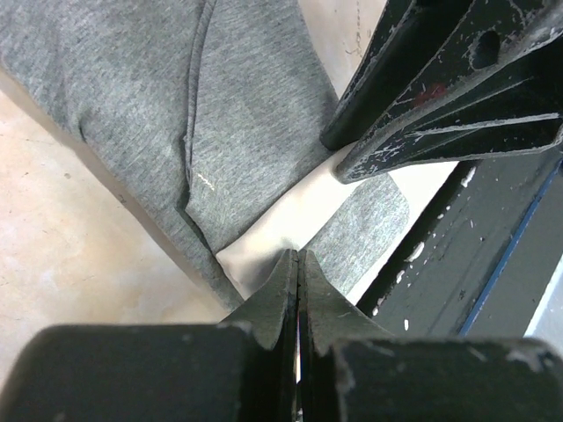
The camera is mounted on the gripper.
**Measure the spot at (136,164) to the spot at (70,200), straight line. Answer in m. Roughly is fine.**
0.02 m

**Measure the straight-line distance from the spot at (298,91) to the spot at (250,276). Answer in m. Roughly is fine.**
0.08 m

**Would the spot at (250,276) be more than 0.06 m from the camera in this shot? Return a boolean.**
true

